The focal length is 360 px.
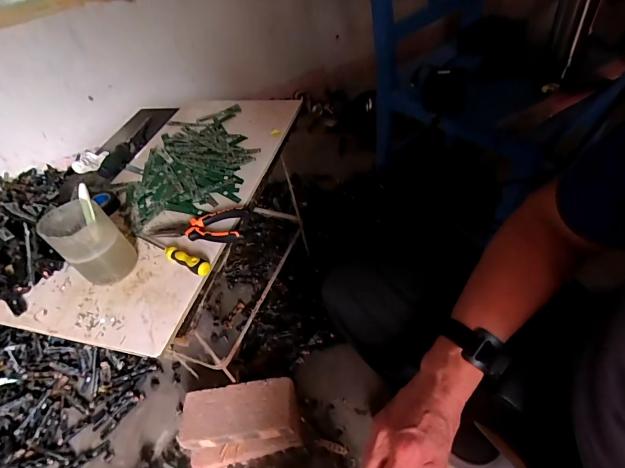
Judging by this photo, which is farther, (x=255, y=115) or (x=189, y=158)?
(x=255, y=115)

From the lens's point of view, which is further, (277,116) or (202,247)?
(277,116)

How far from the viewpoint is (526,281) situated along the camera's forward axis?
359 mm

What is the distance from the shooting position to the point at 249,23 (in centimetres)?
124.2

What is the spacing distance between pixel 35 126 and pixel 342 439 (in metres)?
1.356

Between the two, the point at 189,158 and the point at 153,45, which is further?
the point at 153,45

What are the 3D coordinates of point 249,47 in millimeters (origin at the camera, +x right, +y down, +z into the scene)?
(-231, -690, 1354)

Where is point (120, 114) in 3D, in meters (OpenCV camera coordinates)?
(-0.684, -0.427, 1.324)

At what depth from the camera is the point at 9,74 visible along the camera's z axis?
3.696ft

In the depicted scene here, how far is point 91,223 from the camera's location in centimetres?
46.9

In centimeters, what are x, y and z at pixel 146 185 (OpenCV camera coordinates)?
(-29.1, -8.5, 65.1)

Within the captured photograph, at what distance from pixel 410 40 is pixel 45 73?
3.628ft

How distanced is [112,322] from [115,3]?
1.047 meters

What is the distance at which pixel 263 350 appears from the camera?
890 mm

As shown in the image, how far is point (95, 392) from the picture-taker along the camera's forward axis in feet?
2.840

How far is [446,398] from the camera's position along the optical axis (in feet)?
1.148

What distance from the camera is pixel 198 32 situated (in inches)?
49.95

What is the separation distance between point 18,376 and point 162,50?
108.9 centimetres

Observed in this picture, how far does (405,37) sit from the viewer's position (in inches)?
32.75

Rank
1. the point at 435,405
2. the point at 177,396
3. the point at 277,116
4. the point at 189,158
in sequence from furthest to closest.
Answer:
the point at 177,396, the point at 277,116, the point at 189,158, the point at 435,405

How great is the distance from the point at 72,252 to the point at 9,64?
1020 mm

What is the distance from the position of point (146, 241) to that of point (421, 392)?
440mm

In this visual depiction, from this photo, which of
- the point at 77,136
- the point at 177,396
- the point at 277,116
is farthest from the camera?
the point at 77,136
